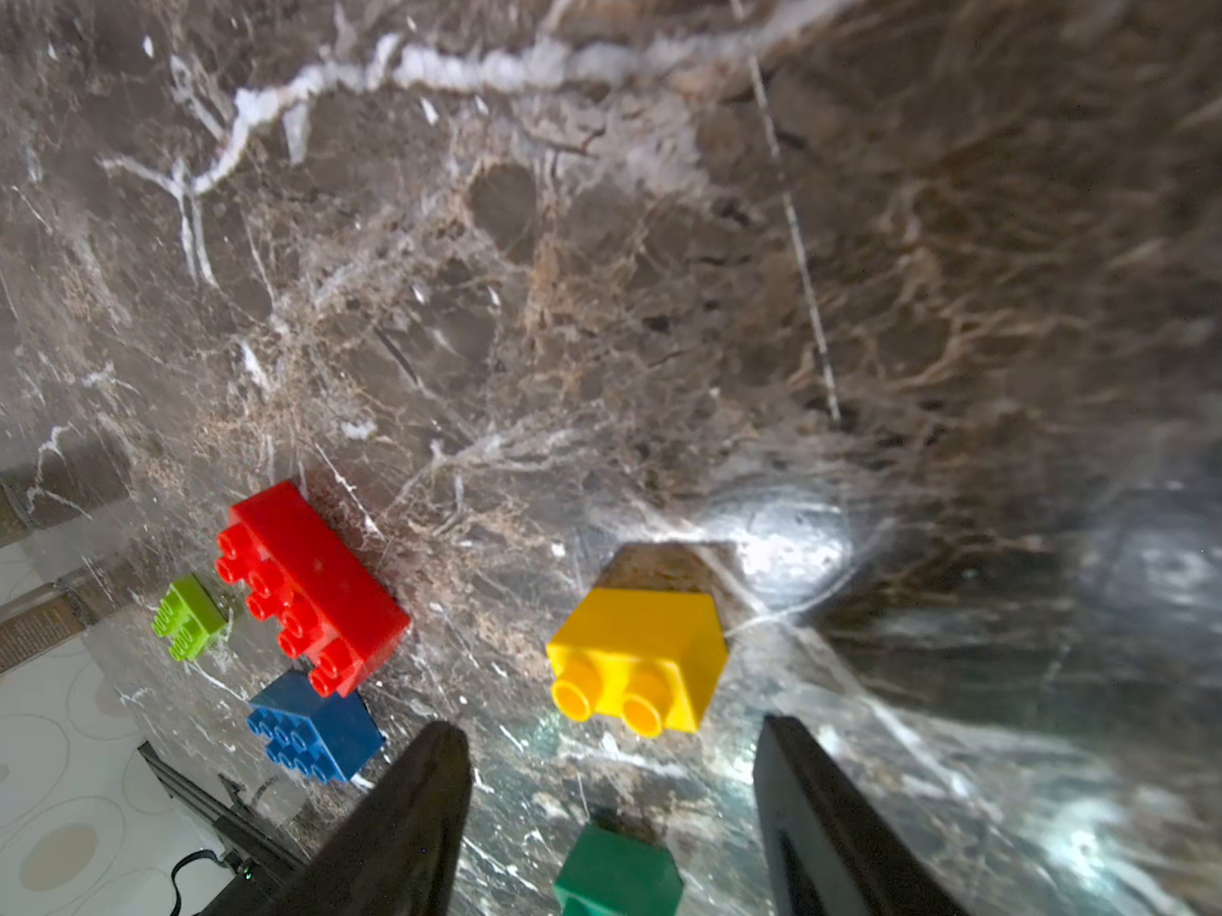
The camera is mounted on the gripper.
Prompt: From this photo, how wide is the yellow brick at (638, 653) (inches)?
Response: About 1.4 inches across.

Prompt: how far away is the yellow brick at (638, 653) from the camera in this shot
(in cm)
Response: Somewhere near 10.0 centimeters.

